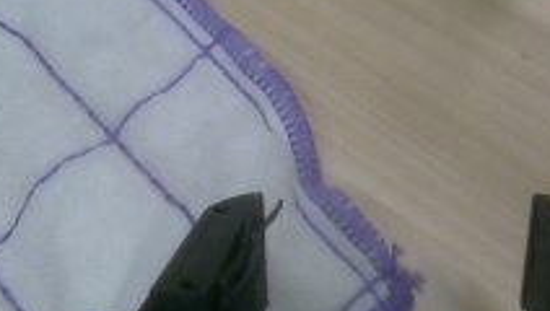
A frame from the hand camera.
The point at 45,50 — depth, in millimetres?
It's 173 millimetres away.
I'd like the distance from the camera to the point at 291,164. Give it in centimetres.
Approximately 14.6 centimetres.
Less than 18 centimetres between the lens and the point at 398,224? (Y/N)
Y
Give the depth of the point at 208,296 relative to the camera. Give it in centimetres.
The camera is 6.9 centimetres from the point at 208,296.
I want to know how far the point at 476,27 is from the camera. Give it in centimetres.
About 15.7 centimetres from the camera.
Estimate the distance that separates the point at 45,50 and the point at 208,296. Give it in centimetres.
They're about 12.8 centimetres apart.
